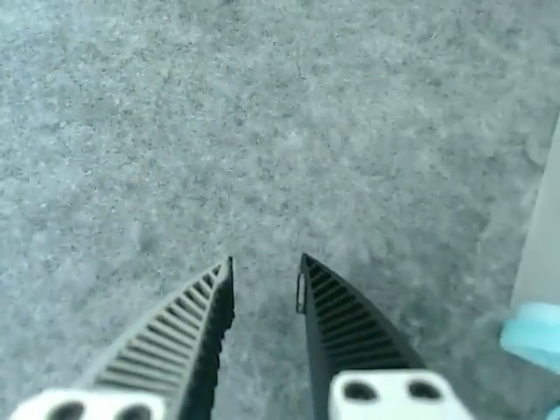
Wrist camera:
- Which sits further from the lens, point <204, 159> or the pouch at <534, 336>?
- I think point <204, 159>.
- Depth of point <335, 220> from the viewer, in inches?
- Approximately 6.5 in.
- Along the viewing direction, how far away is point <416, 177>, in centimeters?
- About 17.3 cm from the camera.
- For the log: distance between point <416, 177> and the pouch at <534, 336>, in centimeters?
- Estimated: 7.4 cm.
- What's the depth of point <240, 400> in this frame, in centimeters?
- Point <240, 400> sits about 14.3 cm away.
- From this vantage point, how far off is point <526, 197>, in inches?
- Depth: 6.7 in.
